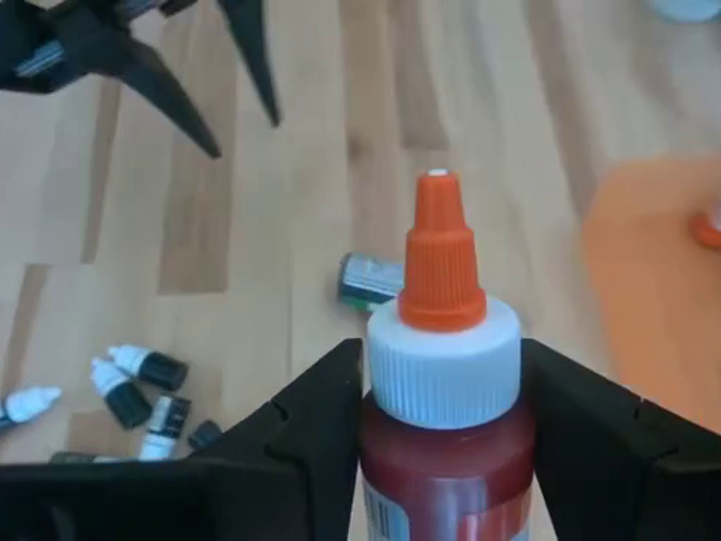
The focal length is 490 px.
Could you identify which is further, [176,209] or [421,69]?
[421,69]

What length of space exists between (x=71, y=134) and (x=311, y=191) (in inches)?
7.40

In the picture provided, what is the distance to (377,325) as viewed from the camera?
0.279 ft

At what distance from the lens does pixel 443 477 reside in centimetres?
7.8

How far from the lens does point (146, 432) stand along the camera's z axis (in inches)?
11.88

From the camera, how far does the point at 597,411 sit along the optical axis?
69 millimetres

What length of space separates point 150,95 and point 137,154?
0.464 feet

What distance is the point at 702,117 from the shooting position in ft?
1.364

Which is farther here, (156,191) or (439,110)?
(439,110)

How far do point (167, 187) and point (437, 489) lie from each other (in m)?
0.343

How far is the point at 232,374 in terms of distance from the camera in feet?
1.041

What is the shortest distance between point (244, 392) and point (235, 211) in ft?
0.433

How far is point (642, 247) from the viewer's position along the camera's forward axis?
0.363 m

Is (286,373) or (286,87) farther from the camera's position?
(286,87)

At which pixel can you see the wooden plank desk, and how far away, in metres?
(137,242), 0.351 metres

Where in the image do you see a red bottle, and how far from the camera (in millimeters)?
(439, 414), 79 millimeters

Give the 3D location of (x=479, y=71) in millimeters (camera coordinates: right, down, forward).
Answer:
(106, -176, 426)

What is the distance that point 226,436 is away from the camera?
0.217 feet

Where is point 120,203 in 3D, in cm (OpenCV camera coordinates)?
(-17.2, -4.8, 36.2)
